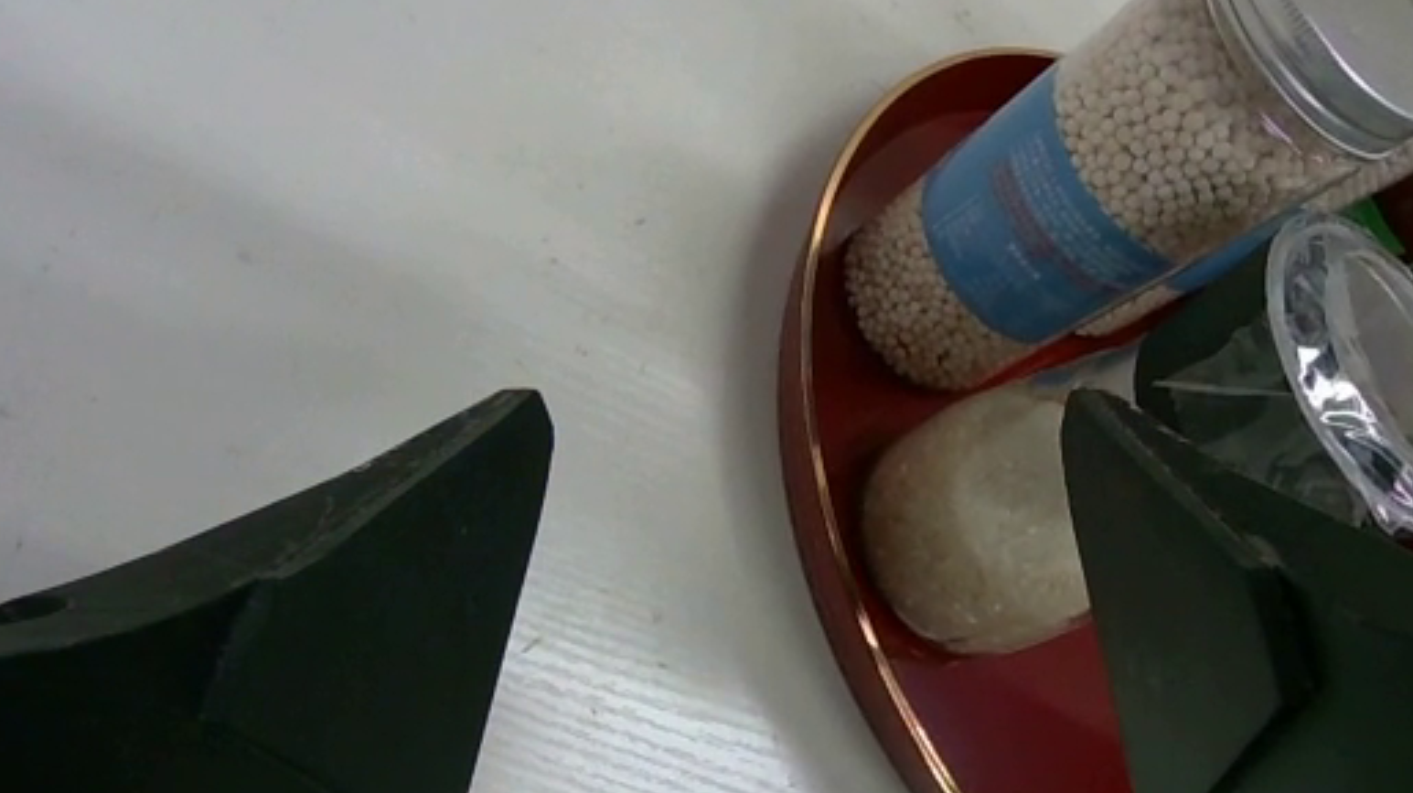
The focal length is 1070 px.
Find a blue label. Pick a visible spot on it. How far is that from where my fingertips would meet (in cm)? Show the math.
Where the fingertips would meet: at (801, 414), depth ≈ 14.9 cm
Blue label: at (1035, 259), depth ≈ 25.4 cm
Ahead = object depth − fingertip depth = 25.4 − 14.9 = 10.5 cm
Right of the fingertips ≈ 5.2 cm
Down from the fingertips ≈ -2.5 cm
Straight-line distance = √(ahead² + right² + down²) = √(10.5² + 5.2² + (-2.5)²) = 12.0 cm
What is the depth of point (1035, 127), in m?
0.247
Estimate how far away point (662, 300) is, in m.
0.276
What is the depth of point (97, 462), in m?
0.191
